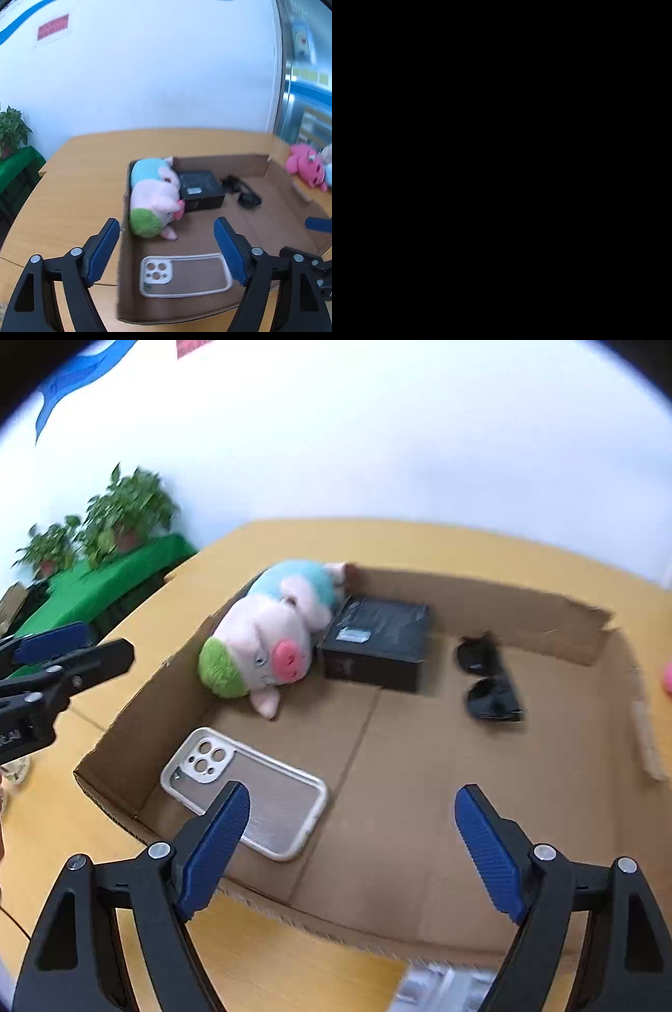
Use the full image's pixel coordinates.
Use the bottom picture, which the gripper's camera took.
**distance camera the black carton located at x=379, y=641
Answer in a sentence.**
I'd say 30.9 centimeters.

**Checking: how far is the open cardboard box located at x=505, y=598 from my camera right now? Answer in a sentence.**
I'd say 32.4 centimeters.

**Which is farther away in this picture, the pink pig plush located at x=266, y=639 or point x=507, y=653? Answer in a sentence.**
It's point x=507, y=653.

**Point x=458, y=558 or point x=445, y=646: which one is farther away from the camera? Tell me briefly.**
Probably point x=458, y=558.

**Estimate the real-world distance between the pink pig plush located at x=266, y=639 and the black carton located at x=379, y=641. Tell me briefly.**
Estimated: 10.9 centimeters.

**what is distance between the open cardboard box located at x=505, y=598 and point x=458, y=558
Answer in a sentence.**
I'd say 29.2 centimeters.

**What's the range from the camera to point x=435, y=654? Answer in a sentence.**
Point x=435, y=654 sits about 35.6 centimeters away.

